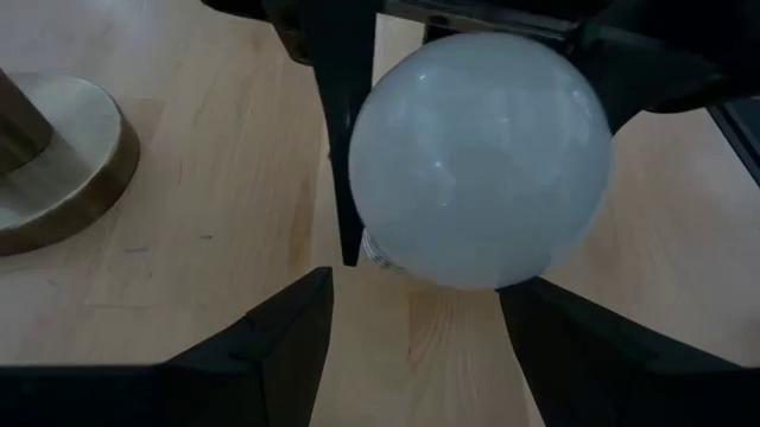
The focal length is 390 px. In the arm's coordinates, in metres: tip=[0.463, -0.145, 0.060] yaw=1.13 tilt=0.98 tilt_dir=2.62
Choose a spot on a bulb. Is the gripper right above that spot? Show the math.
Bulb: pixel (481, 177)
Going straight down, the gripper lands at: (418, 284)
Offset right in the image ≈ 0.003 m
Offset up in the image ≈ -0.001 m
Image right, in the arm's axes = (cos(yaw), sin(yaw)) = (cos(1.13), sin(1.13)) = (0.427, 0.904)
Image up, in the arm's axes = (-sin(yaw), cos(yaw)) = (-0.904, 0.427)
Move = offset right × image right + offset up × image up = 0.003 × (0.427, 0.904) + (-0.001) × (-0.904, 0.427) = (0.002, 0.002) m
Goal = tip + move = (0.463, -0.145) + (0.002, 0.002) = (0.465, -0.143) m
Length of the move = √(0.002² + 0.002²) = 0.003 m
Lined up (within 0.02 m)? 0.003 < 0.02, so yes
